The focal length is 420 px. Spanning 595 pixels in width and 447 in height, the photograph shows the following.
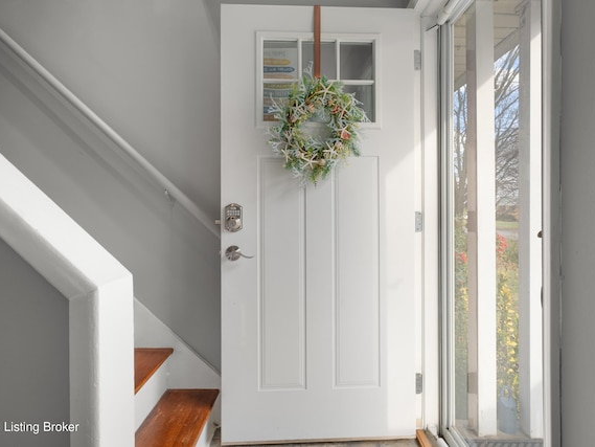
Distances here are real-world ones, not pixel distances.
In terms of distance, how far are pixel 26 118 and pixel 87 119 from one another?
322 mm

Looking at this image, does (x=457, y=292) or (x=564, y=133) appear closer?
(x=564, y=133)

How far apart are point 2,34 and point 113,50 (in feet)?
1.83

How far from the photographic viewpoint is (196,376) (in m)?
2.12

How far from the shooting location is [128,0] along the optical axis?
215 centimetres

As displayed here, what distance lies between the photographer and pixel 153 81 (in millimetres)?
2157

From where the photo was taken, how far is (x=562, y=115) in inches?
38.6

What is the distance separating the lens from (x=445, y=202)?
1.91m

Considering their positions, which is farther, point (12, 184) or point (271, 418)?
point (271, 418)

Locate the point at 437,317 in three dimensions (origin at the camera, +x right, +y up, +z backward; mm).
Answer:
(649, -436, -1958)

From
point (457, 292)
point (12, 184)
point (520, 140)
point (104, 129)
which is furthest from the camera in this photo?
point (104, 129)

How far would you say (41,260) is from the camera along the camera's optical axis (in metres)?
0.82

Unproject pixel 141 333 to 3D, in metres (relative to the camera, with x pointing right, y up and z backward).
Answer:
(-0.79, -0.56, -2.14)

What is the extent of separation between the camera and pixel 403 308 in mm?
1938

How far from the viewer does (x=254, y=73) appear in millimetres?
1906

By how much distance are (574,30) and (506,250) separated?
65 centimetres

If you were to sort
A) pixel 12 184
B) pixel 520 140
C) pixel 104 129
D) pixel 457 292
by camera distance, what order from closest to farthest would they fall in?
pixel 12 184 → pixel 520 140 → pixel 457 292 → pixel 104 129

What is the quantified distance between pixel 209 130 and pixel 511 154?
1.43 meters

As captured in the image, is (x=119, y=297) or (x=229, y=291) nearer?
(x=119, y=297)

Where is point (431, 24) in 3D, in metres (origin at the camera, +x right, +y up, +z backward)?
(0.62, 0.91, -1.94)

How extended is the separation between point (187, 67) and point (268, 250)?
3.41 ft

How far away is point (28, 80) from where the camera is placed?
220cm

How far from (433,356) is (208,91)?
169 cm
